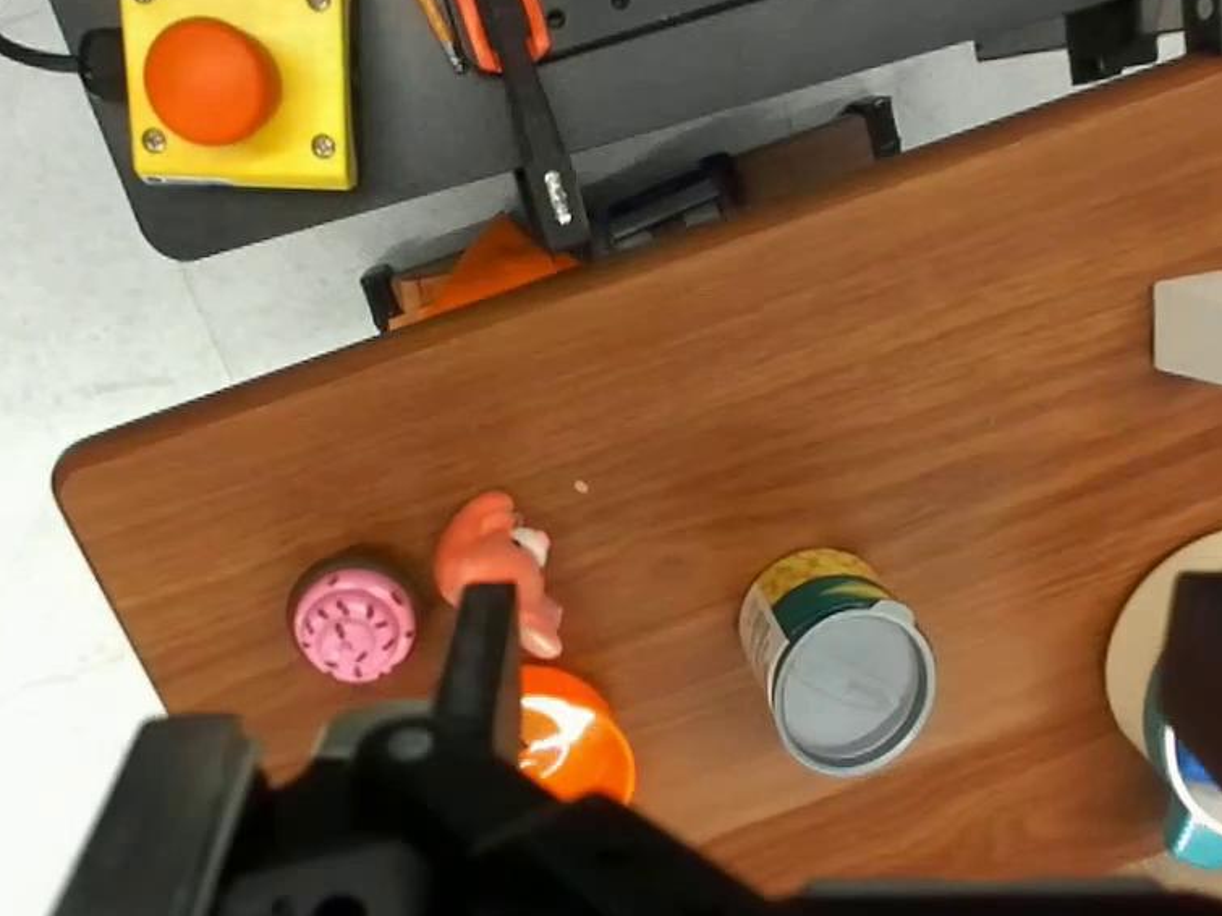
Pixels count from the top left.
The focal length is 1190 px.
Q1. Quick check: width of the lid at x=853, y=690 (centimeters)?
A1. 6.5 cm

